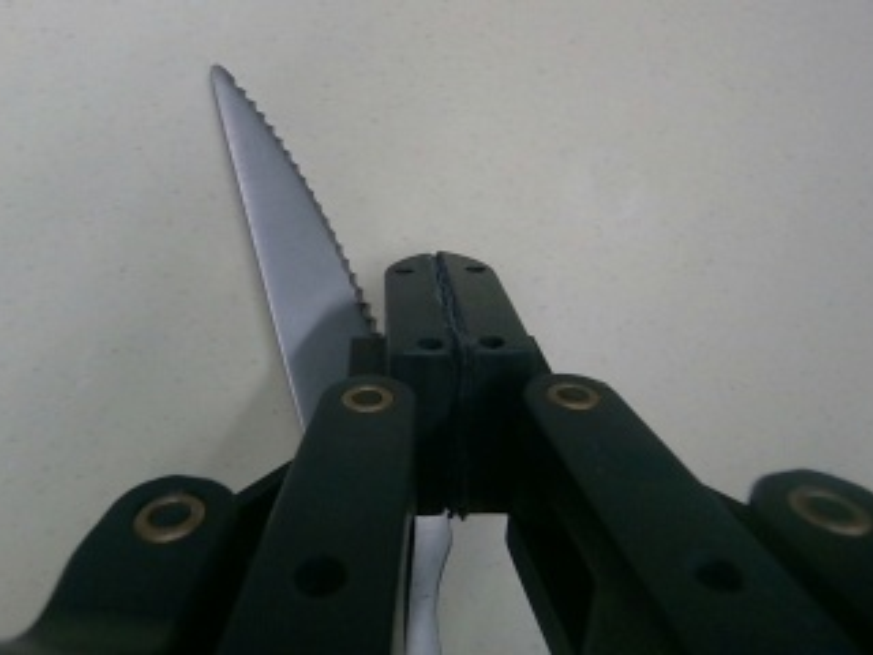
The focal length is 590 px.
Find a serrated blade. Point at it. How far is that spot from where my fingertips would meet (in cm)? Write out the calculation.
Where the fingertips would meet: at (446, 338), depth ≈ 11.2 cm
Serrated blade: at (317, 307), depth ≈ 10.1 cm
Ahead = object depth - fingertip depth = 10.1 - 11.2 = -1.1 cm
Right of the fingertips ≈ -2.3 cm
Down from the fingertips ≈ -0.5 cm
Total distance = sqrt(ahead^2 + right^2 + down^2) = sqrt((-1.1)^2 + (-2.3)^2 + (-0.5)^2) = 2.6 cm
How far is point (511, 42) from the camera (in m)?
0.129
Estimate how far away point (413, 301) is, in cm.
9.1
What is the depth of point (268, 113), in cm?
11.5
